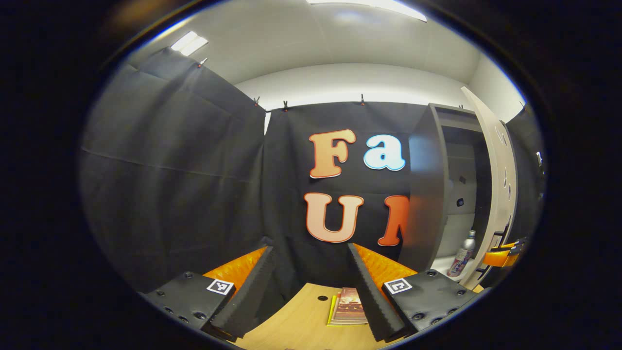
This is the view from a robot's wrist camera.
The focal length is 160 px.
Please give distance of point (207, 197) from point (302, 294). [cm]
~74.7 cm

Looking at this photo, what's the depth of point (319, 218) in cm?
~80.3 cm

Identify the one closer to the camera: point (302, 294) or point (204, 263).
point (204, 263)

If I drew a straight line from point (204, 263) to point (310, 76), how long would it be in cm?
~212.8 cm

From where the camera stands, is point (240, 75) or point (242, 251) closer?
point (242, 251)

